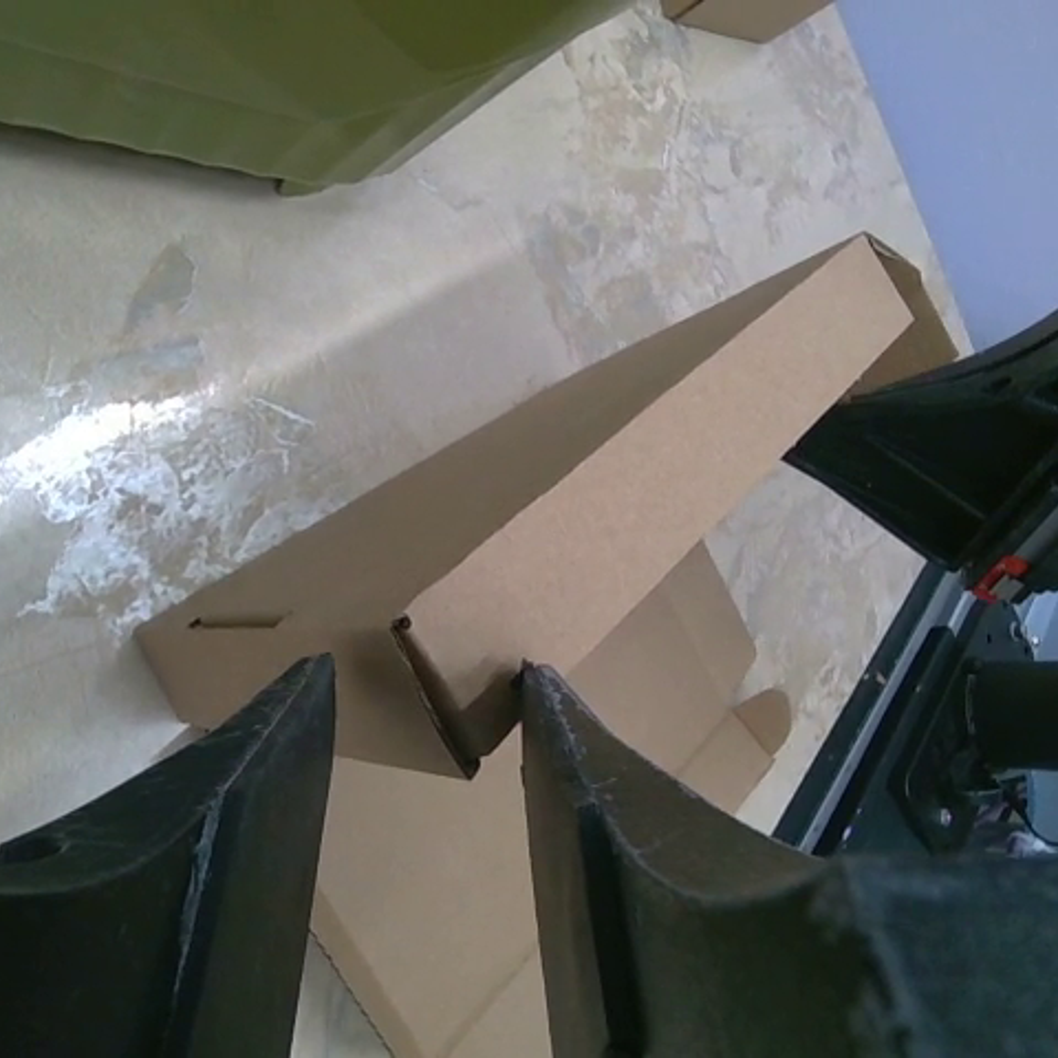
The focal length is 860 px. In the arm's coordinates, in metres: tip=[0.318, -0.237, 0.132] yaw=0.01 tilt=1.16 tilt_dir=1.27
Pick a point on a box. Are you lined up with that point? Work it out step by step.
Box: at (538, 541)
Spot straight below the gripper: (425, 677)
Error right in the image ≈ 0.018 m
Error up in the image ≈ 0.026 m
Image right, in the arm's axes = (cos(yaw), sin(yaw)) = (cos(0.01), sin(0.01)) = (1.000, 0.010)
Image up, in the arm's axes = (-sin(yaw), cos(yaw)) = (-0.010, 1.000)
Move = error right · image right + error up · image up = 0.018 · (1.000, 0.010) + 0.026 · (-0.010, 1.000) = (0.018, 0.026) m
Goal = tip + move = (0.318, -0.237) + (0.018, 0.026) = (0.336, -0.211) m
Distance to move = √(0.018² + 0.026²) = 0.032 m
Lined up (within 0.02 m)? 0.032 ≥ 0.02, so no
